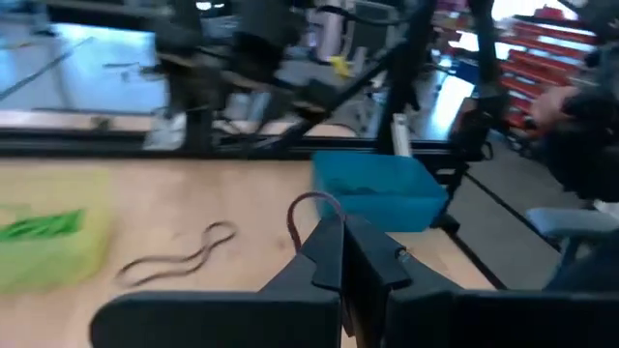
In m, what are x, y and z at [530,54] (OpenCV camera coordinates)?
(2.242, -1.259, 3.183)

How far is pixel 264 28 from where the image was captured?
0.273m

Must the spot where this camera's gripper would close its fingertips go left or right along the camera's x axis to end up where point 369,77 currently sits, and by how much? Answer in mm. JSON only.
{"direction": "right", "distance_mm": 91}

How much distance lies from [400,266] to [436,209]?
0.406 m

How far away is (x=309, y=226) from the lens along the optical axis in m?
0.442

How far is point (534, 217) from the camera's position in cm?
80.5

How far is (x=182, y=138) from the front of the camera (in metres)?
0.524

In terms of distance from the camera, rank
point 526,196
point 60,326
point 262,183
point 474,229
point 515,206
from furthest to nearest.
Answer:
1. point 526,196
2. point 515,206
3. point 474,229
4. point 262,183
5. point 60,326

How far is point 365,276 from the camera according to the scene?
0.074 m

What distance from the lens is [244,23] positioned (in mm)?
281

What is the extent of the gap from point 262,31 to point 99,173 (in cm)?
25.4

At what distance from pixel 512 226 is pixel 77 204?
2.280 metres

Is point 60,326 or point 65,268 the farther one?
point 65,268

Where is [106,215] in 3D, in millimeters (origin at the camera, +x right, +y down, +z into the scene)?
(-228, 42, 345)

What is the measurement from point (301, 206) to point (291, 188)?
0.149 feet

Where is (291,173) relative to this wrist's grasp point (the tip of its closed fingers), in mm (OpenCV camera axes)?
(-46, -25, 445)

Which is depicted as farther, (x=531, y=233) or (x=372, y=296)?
(x=531, y=233)

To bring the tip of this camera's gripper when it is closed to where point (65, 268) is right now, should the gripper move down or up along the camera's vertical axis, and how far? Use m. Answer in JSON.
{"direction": "down", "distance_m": 0.068}

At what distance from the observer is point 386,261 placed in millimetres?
69

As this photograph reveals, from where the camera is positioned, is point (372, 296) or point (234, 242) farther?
point (234, 242)

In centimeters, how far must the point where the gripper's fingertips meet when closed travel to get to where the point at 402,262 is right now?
4.2

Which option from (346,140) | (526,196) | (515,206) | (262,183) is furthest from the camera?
(526,196)

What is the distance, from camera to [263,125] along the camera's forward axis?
12.47 inches

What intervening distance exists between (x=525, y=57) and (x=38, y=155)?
4.007 m

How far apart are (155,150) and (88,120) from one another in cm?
17.4

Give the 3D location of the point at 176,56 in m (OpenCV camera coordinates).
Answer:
(-0.129, -0.115, 0.296)

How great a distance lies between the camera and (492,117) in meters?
0.670
